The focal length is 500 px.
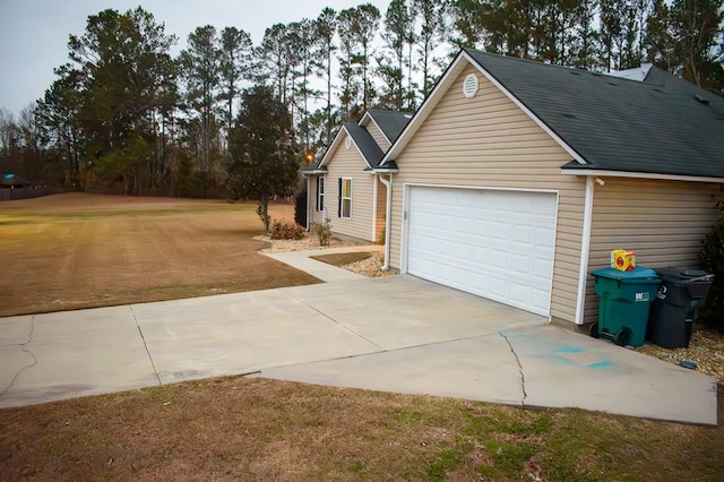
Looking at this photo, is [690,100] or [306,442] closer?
[306,442]

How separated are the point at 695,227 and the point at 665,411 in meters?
4.77

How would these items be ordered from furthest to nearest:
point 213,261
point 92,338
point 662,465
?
point 213,261 → point 92,338 → point 662,465

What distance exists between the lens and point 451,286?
10.8m

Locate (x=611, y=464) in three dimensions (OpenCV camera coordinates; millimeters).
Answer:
(2045, 1832, 4098)

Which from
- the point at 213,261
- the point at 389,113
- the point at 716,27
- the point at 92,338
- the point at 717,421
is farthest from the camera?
the point at 716,27

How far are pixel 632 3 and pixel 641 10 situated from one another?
663 mm

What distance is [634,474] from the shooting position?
13.0 feet

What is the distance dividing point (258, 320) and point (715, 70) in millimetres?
27210

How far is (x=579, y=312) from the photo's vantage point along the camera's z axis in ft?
25.5

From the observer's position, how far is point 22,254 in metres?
16.0

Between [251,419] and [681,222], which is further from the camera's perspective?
[681,222]

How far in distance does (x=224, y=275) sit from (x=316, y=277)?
230cm

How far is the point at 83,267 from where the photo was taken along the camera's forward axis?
13.5m

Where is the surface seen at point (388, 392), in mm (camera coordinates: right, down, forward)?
(289, 1639, 5426)

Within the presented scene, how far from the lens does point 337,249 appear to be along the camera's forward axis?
17500 mm

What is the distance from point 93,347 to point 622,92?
1092 cm

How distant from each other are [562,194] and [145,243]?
15605mm

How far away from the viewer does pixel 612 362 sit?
6508 millimetres

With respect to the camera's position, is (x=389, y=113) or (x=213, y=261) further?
(x=389, y=113)

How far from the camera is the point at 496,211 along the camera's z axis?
955 cm

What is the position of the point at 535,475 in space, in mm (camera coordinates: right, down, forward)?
(1366, 1847, 3934)

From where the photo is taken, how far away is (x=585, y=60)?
29.3 meters
